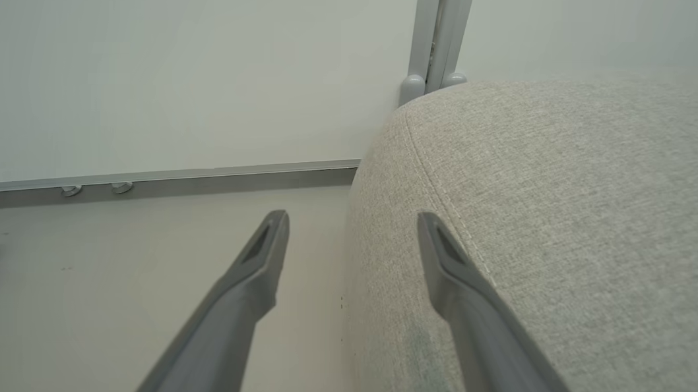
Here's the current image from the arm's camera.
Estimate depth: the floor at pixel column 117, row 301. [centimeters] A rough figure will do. 44 cm
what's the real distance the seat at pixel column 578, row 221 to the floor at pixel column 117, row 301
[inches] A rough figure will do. 21 in
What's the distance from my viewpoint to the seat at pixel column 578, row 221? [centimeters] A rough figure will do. 13 cm
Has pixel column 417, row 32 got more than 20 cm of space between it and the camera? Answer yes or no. yes
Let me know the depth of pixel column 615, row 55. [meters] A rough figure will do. 0.52 m
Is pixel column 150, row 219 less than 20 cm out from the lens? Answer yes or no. no
